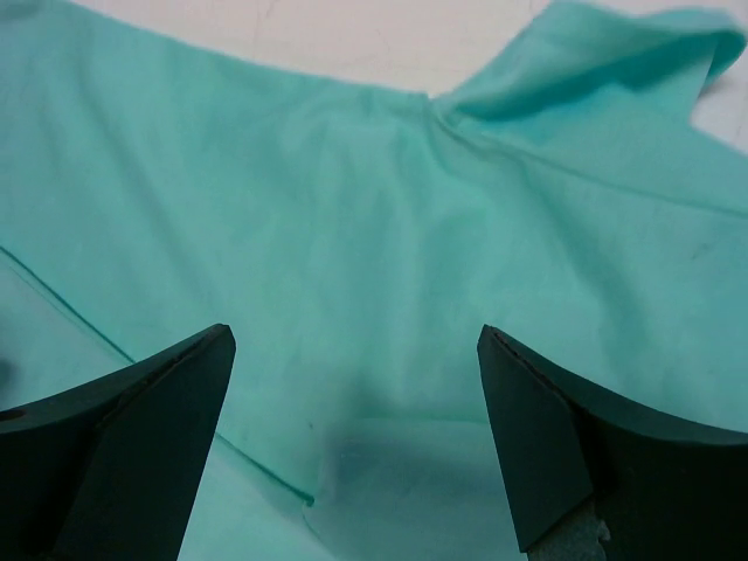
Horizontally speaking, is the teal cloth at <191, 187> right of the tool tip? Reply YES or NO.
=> NO
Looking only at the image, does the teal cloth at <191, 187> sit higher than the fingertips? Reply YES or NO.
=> YES
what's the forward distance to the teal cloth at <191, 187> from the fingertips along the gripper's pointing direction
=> 132mm
